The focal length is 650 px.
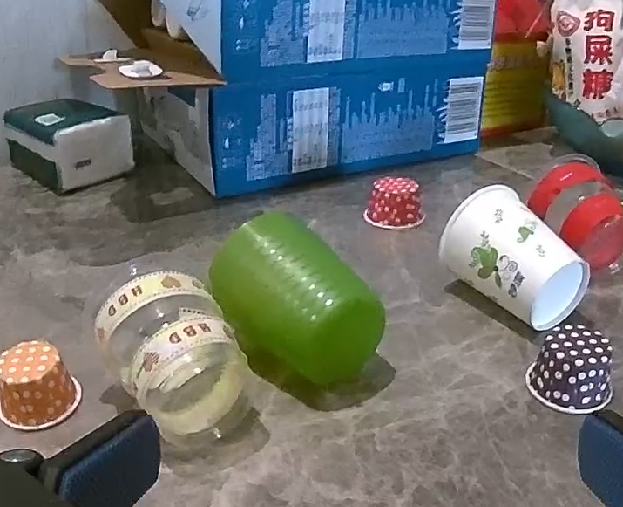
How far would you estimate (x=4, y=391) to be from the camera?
30.4 centimetres

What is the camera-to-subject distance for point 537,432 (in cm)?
30.5

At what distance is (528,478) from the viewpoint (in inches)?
10.89

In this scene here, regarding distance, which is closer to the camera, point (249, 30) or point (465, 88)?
point (249, 30)

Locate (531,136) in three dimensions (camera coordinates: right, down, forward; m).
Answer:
(0.270, -0.145, 0.761)

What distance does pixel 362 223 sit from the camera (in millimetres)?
527

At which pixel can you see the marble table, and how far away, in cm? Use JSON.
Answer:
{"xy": [456, 487], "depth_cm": 27.5}

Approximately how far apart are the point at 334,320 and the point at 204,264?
0.173m

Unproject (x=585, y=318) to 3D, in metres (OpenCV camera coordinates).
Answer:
(0.178, 0.043, 0.398)

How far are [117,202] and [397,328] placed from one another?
12.01 inches

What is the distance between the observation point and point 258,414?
32.3 cm

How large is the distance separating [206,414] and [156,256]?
0.676ft

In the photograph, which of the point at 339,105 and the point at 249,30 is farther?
the point at 339,105

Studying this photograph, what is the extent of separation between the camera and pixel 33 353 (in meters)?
0.318

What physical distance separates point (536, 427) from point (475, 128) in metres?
0.444

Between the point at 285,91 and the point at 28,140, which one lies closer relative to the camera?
the point at 285,91

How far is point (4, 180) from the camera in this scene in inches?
24.99

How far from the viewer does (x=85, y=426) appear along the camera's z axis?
0.311 metres
